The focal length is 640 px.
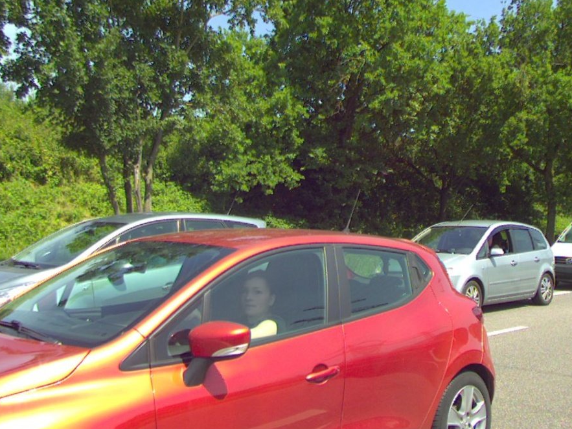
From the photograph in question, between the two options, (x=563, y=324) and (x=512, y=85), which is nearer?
(x=563, y=324)

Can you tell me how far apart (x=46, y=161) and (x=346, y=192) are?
12664 mm

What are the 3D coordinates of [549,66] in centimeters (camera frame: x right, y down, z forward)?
(920, -502, 2319)

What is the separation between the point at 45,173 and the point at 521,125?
16.6 m

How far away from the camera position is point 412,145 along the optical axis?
115ft

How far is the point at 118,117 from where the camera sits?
39.9 ft

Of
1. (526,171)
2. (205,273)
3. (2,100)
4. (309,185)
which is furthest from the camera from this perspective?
(526,171)

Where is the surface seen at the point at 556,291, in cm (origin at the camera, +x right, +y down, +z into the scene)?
(592, 163, 1445)

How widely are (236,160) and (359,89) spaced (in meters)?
6.73

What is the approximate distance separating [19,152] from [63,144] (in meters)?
10.9

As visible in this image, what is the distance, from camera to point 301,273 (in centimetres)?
350

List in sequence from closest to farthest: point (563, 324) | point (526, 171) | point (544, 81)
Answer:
1. point (563, 324)
2. point (544, 81)
3. point (526, 171)

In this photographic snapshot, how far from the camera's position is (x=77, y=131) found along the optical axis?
11.9 metres

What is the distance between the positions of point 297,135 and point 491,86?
802cm

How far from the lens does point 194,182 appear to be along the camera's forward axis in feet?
89.3

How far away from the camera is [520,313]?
10.9m

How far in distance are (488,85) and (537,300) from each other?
1550 centimetres

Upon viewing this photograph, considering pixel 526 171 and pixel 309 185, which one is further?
pixel 526 171

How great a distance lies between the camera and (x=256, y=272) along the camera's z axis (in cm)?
335

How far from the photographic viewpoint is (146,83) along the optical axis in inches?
496

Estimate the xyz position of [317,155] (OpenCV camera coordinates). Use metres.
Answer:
(1.19, -2.22, 25.38)

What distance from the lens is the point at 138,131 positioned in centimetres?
1228

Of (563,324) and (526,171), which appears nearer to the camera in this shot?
(563,324)
